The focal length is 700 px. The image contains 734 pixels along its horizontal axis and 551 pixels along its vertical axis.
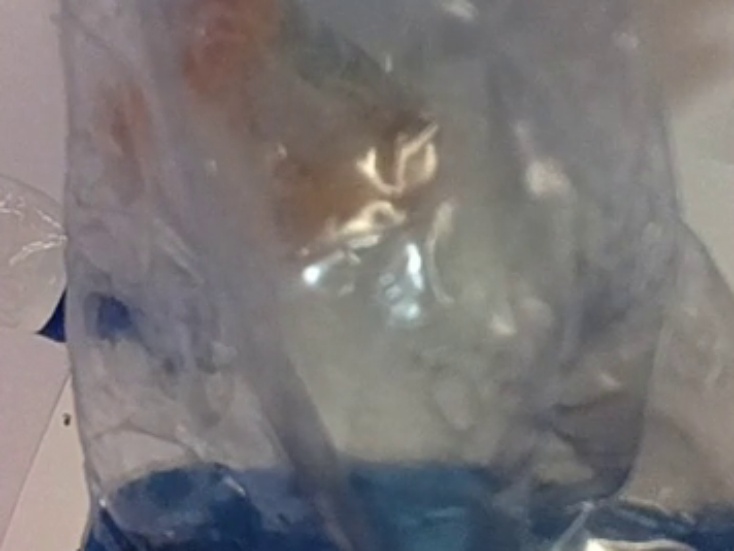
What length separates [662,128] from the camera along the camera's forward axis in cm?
25.6

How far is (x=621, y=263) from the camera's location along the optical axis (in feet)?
0.82

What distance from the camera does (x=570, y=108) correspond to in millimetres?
294

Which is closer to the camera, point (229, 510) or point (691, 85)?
point (229, 510)

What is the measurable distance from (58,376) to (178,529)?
2.165 feet

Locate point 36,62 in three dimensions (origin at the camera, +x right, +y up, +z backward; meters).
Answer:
(-0.302, 0.182, -0.566)

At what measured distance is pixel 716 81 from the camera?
0.786 feet

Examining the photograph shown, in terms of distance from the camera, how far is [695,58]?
25.1 centimetres

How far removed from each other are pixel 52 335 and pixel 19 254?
0.127 ft

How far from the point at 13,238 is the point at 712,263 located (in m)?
0.26

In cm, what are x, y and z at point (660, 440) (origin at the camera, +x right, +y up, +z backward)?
(9.5, -5.6, -21.4)

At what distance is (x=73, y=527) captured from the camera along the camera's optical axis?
53.5cm

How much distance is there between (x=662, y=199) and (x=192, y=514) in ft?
0.72

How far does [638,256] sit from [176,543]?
21.3cm

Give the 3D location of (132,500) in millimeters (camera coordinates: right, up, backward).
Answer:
(-28, -27, -79)

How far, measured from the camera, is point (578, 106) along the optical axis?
0.29 m

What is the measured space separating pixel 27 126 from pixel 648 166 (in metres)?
0.54

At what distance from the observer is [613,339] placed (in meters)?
0.24

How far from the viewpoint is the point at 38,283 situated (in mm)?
263
